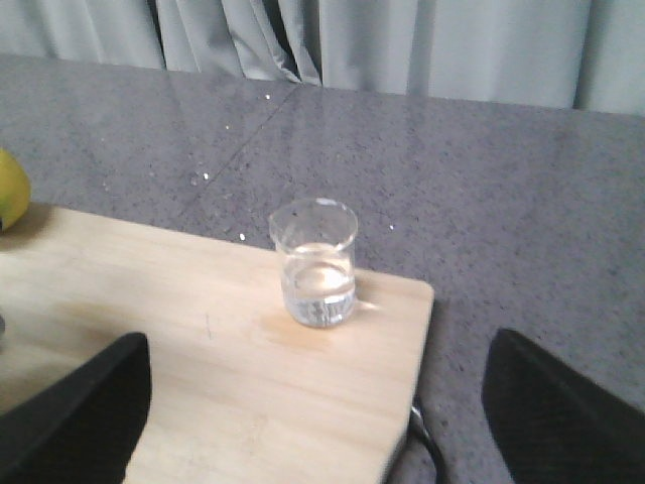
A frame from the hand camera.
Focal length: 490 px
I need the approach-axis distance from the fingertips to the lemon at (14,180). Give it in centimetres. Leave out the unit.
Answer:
25.2
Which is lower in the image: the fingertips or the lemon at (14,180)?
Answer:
the fingertips
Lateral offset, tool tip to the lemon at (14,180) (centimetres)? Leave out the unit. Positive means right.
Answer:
-22.1
